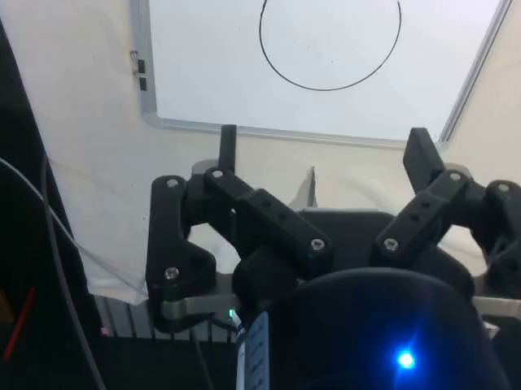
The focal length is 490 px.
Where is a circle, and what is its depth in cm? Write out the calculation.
Location: (324, 45)
Edges: (260, 45), (395, 45)
Size in pixels = 395 − 260 = 135 px
True size ≈ 14.7 cm
Depth = focal length × true size ÷ size in pixels = 490 × 14.7 ÷ 135 = 53.4 cm
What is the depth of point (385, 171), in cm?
68.5
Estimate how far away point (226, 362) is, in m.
1.058
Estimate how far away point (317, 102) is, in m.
0.606
